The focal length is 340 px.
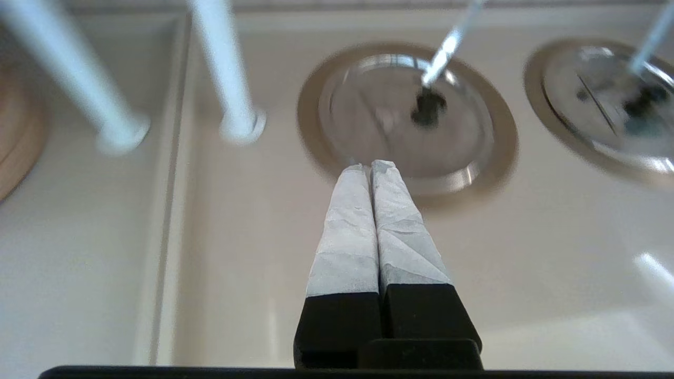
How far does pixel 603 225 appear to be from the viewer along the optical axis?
0.45m

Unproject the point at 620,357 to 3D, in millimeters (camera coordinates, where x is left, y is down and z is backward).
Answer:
(-315, 181, -376)

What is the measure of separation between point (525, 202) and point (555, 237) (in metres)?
0.06

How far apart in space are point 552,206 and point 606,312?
0.14m

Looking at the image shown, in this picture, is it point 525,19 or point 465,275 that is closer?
point 465,275

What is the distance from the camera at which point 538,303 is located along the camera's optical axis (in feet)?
1.31

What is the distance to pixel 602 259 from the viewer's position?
42.6 cm

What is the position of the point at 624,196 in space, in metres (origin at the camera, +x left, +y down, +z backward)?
(-0.398, 0.003, -0.467)

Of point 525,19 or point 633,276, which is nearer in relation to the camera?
point 633,276

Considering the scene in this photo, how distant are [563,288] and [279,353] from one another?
0.34 m

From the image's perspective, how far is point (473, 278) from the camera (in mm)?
411

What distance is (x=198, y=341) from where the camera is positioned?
0.37 m

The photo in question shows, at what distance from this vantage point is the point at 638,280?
1.363ft

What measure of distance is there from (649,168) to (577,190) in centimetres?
12.4

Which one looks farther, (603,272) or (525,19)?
(525,19)

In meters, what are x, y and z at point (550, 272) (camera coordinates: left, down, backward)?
(-0.263, 0.097, -0.417)

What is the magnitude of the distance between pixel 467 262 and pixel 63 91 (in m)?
0.63

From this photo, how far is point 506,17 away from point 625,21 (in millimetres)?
240

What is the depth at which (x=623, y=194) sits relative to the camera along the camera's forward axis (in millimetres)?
468

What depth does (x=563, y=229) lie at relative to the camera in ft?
1.45

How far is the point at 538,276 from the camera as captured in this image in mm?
415
